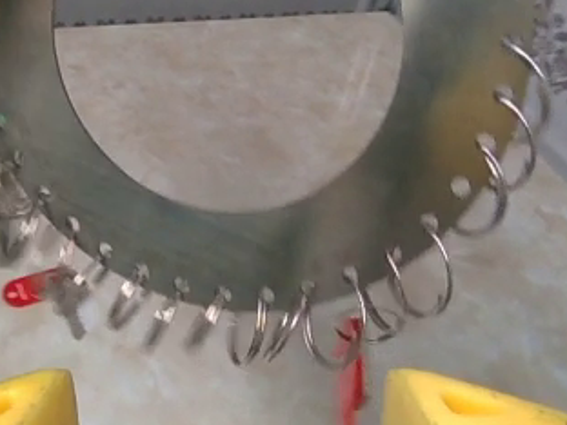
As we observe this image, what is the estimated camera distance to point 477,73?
6.14 inches

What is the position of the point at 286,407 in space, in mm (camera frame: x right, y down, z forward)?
(1, 116, 445)

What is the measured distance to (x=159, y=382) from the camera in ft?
1.43

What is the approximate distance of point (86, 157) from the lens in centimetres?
18.4

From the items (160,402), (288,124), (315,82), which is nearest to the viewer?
(160,402)

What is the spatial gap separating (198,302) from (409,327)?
34.3 cm

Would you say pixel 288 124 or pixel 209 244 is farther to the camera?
pixel 288 124

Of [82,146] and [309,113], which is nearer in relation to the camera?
[82,146]

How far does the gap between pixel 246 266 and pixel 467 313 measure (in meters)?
0.38

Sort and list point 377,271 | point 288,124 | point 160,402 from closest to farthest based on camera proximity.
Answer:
1. point 377,271
2. point 160,402
3. point 288,124

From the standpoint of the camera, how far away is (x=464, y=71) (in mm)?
156

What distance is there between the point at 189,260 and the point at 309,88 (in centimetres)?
54.7

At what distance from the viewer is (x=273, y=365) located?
0.47 m

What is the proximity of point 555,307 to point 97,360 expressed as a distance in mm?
339

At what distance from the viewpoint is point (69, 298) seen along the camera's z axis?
18.23 inches

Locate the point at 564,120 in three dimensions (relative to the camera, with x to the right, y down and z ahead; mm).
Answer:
(279, -93, 729)

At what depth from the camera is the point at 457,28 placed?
154 mm

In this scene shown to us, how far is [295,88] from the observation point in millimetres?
709

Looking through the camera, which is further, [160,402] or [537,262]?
[537,262]

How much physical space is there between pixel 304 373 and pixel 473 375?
11.6 cm

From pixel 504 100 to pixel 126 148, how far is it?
0.47 m

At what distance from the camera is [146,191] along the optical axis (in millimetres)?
184

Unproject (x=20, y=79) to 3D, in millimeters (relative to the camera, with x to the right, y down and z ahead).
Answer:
(-68, -34, 178)
